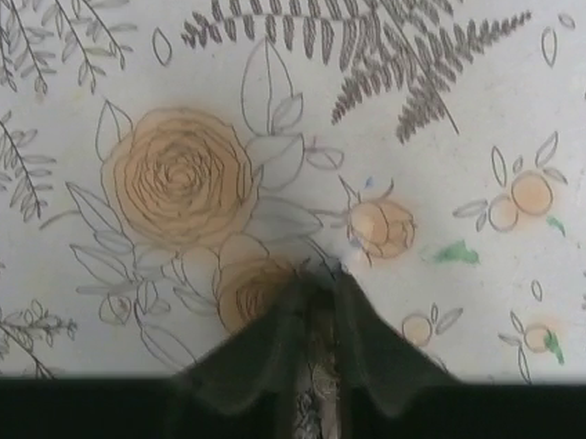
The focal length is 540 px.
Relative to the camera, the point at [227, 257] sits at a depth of 15.4 cm.
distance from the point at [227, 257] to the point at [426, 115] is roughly 6.8 cm
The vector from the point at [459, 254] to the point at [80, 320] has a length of 10.9 cm.
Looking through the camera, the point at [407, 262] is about 15.4 cm away.
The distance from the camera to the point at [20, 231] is 15.4 cm.
